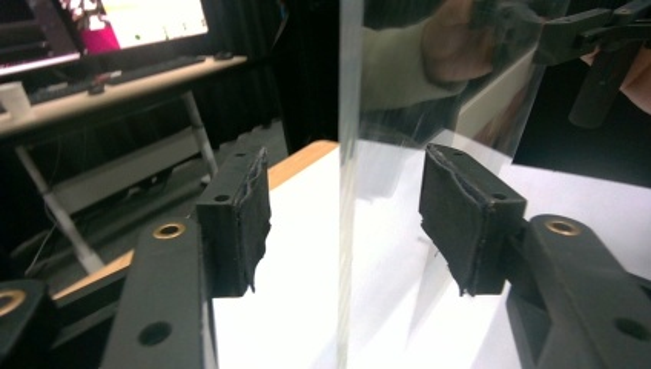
The spot at pixel (158, 275) and the spot at pixel (185, 165): which one is nearer to the camera? Weighing the spot at pixel (158, 275) against the spot at pixel (185, 165) for camera distance, the nearer is the spot at pixel (158, 275).
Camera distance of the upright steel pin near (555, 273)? This image doesn't seem to have an upright steel pin in it.
